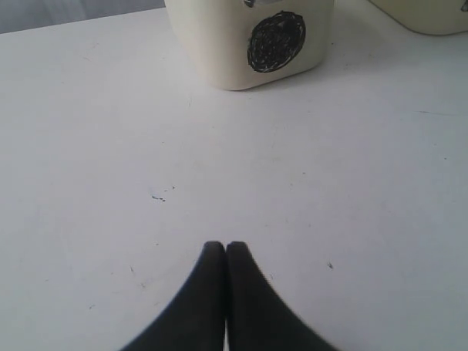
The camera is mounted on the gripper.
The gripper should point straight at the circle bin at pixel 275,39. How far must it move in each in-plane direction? 5.4 centimetres right, then 5.8 centimetres up.
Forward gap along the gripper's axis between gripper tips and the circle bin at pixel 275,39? 30.1 centimetres.
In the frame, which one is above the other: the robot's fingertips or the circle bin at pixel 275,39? The circle bin at pixel 275,39.
